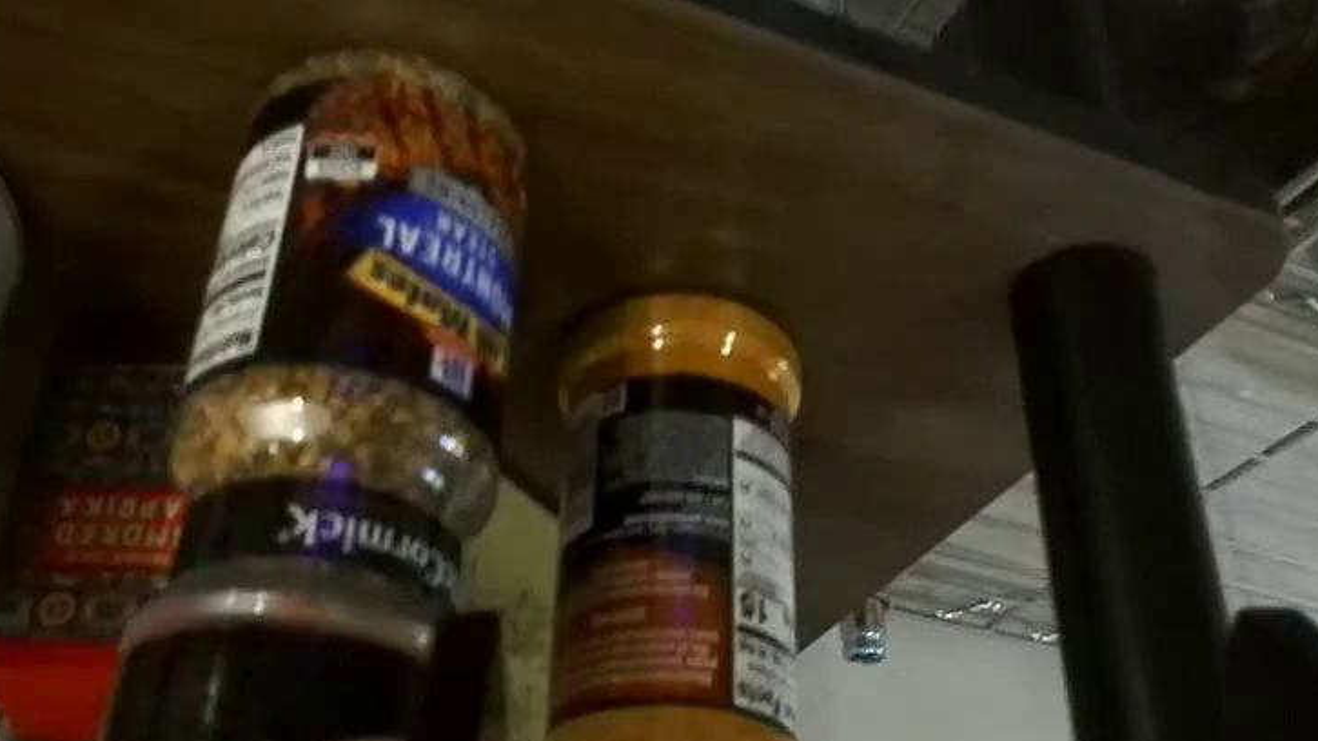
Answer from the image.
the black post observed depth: 24 cm
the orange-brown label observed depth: 27 cm
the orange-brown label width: 5 cm
